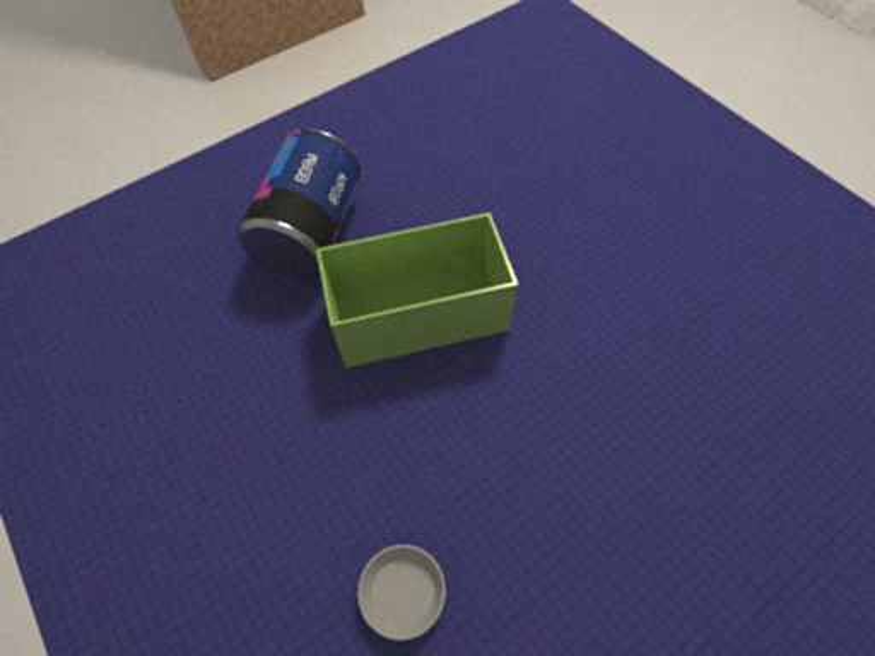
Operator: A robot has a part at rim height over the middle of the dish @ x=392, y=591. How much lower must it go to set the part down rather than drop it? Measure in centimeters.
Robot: around 1.1 cm
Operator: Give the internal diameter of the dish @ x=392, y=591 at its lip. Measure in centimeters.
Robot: around 5.2 cm
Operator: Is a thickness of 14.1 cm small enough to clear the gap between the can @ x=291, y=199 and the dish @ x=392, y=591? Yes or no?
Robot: yes
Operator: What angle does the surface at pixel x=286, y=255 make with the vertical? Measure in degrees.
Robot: around 0°
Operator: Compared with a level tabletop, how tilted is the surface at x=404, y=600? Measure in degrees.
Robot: around 0°
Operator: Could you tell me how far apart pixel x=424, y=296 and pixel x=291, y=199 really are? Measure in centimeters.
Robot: around 13.3 cm
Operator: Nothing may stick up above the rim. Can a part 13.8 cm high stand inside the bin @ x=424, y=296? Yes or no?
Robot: no
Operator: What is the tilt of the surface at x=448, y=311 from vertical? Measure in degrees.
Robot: around 0°
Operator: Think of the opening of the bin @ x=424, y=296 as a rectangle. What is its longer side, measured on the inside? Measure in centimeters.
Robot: around 13.2 cm
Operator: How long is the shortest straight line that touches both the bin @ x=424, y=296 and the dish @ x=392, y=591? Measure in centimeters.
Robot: around 14.4 cm
